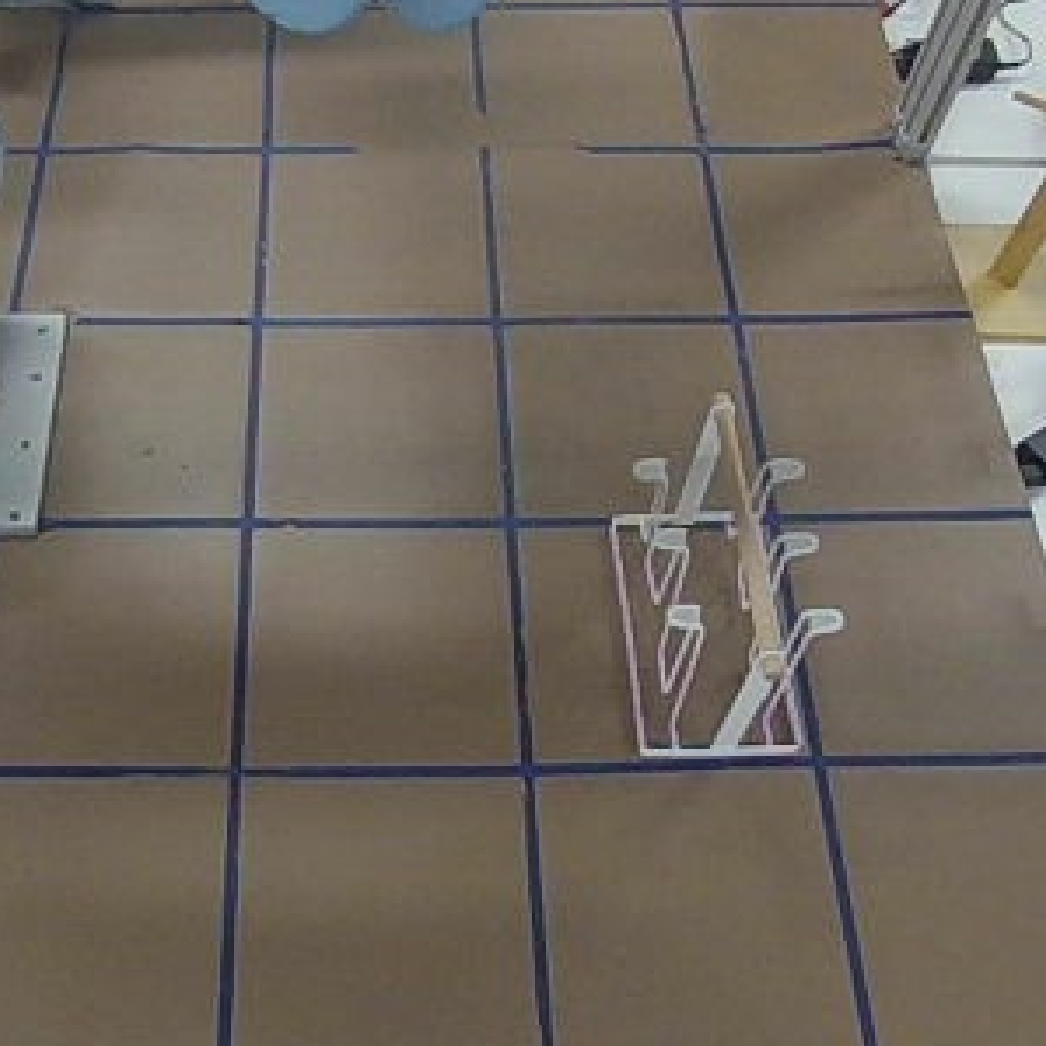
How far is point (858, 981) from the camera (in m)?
0.974
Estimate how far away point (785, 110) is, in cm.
144.6
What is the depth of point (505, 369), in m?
1.265
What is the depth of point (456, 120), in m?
1.443
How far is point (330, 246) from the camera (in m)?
1.345
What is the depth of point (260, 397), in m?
1.249
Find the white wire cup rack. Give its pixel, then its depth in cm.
(715, 638), 111.2 cm
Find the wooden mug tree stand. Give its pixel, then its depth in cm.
(1026, 278), 140.0 cm
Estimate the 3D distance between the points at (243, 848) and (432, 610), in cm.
26.8
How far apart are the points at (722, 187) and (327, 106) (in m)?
0.446
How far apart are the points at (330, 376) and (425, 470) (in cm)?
14.4
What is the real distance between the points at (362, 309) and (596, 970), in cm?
68.0
